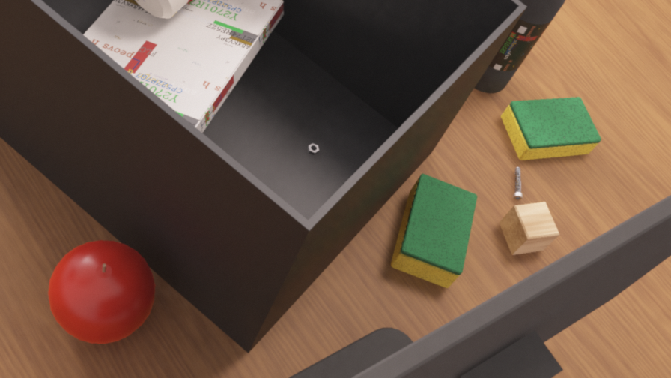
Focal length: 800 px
the sponge at (550, 127) depth value = 872 mm
the bolt at (517, 185) distance from the surface at (291, 174) = 243 mm
depth at the bolt at (517, 185) = 846 mm
the cube at (529, 228) camera depth = 782 mm
depth at the surface at (256, 185) = 508 mm
camera-to-surface at (291, 174) distance = 783 mm
